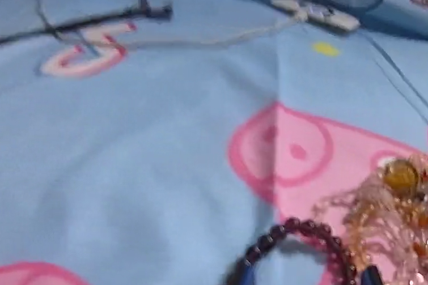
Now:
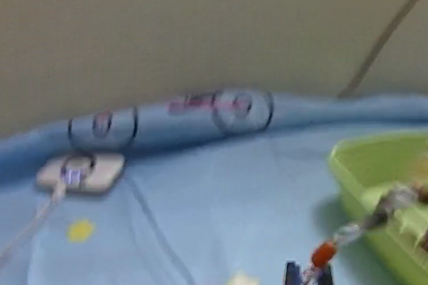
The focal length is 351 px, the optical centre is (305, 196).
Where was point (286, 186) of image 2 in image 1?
out of view
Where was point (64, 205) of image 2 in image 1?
[305, 26]
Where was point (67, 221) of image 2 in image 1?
[310, 38]
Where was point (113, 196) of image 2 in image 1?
[352, 39]
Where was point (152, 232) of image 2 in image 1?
[398, 74]
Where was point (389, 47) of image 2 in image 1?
out of view
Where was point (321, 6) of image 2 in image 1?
out of view
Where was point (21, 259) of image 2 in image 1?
[262, 45]
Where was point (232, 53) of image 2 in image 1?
out of view
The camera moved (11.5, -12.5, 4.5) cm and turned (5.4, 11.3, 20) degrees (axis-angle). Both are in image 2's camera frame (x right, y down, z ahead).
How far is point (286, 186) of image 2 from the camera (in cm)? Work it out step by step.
In image 1: out of view, so can't triangulate
Depth ≈ 34.3 cm
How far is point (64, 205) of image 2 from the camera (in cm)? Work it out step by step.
In image 1: (305, 26)
Lens distortion: too large to triangulate
Depth ≈ 27.7 cm
